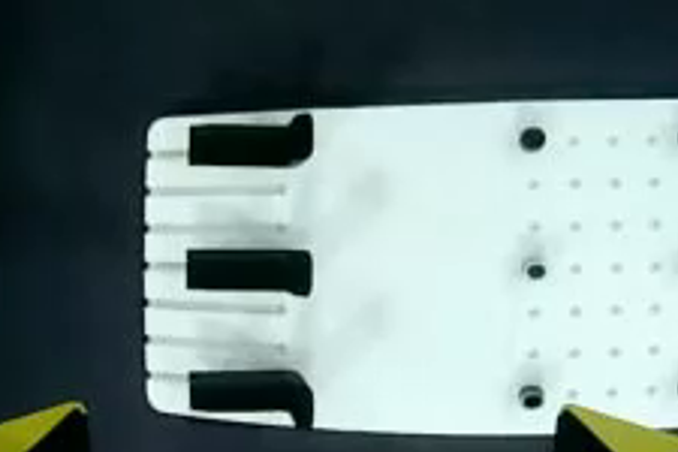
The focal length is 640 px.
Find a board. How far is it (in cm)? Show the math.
Location: (450, 263)
Opposite edges: (436, 103), (436, 432)
Size in the image = 432 - 103 = 329 px
Actual size ~ 15.9 cm
Depth = focal length * actual size / size in the image = 640 * 15.9 / 329 = 30.9 cm
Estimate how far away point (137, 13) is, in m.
0.352
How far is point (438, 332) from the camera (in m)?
0.295
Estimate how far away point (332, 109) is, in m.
0.315
